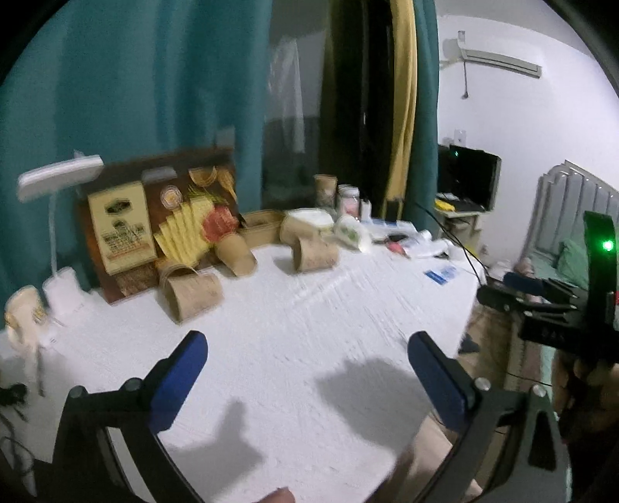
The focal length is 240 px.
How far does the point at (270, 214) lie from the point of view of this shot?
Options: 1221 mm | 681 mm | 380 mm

681 mm

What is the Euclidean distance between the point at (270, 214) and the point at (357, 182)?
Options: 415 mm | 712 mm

712 mm

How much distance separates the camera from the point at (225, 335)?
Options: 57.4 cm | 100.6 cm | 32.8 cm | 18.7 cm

32.8 cm

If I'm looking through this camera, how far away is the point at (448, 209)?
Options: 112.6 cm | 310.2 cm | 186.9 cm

112.6 cm

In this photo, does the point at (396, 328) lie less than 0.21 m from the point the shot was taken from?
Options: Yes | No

No

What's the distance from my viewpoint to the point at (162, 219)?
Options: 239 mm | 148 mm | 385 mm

385 mm

